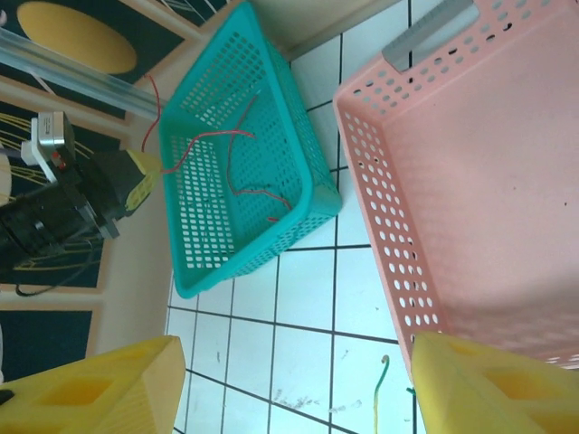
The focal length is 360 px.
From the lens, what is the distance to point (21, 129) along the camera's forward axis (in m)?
0.619

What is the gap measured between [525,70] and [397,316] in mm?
246

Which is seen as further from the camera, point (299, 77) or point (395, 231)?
point (299, 77)

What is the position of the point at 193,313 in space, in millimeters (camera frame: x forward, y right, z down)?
(633, -171, 164)

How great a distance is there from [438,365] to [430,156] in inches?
12.76

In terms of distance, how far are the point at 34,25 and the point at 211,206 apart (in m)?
0.413

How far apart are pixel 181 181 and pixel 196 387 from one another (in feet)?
1.115

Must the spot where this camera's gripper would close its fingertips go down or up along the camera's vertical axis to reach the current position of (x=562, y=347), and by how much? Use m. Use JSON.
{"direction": "down", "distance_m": 0.061}

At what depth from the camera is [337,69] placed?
1.591 ft

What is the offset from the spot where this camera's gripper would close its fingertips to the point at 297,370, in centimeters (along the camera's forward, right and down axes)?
(35.2, 0.8, 15.2)

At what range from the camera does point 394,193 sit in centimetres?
36.4

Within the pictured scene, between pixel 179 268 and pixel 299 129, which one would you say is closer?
pixel 299 129

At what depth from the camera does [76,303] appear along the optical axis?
2.172ft

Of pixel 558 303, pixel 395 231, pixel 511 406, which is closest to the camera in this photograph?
pixel 511 406

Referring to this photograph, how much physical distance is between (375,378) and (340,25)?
46.6cm

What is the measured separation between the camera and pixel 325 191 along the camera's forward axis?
395 millimetres

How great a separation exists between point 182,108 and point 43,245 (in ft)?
1.166

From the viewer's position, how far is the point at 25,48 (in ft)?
2.027

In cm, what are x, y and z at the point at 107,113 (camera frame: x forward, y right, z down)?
(73.2, -37.6, -22.2)

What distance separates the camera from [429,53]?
34.3cm

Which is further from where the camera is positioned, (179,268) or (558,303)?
(179,268)

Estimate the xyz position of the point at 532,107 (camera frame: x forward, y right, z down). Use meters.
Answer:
(0.307, 0.211, -0.099)

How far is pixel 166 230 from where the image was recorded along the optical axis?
0.796 metres

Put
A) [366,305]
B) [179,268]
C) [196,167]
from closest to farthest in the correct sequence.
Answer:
1. [366,305]
2. [179,268]
3. [196,167]

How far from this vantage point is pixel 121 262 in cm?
72.4

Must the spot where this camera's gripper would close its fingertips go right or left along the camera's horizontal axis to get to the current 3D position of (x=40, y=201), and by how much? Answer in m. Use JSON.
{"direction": "left", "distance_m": 0.232}

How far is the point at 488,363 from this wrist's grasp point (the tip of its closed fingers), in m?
0.044
